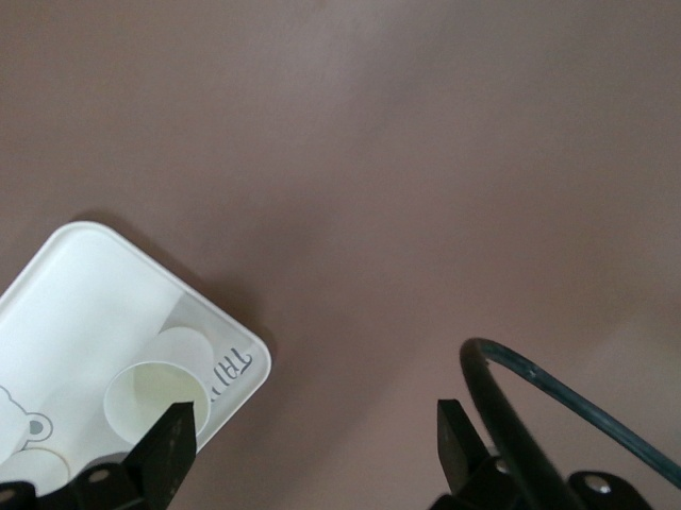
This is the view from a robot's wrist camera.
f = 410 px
> When you look at this photo, can you tell me which of the two, the spot at <438, 278> or the spot at <53, 111>, is positioned farther away from the camera that took it?
the spot at <438, 278>
> When you look at this photo, can you tell me which of the two, the spot at <513, 485> or the spot at <575, 87>, is positioned farther away from the camera that took it?
the spot at <575, 87>
> For this image, determine the depth of the spot at <221, 146>. Measure in inches. Round it.
14 inches
> Checking: how far is the spot at <551, 44> from my camera right now (inches)? Round it.
14 inches
> Find out if the spot at <655, 102> is farther than 24 inches from the camera
Return a boolean.
false
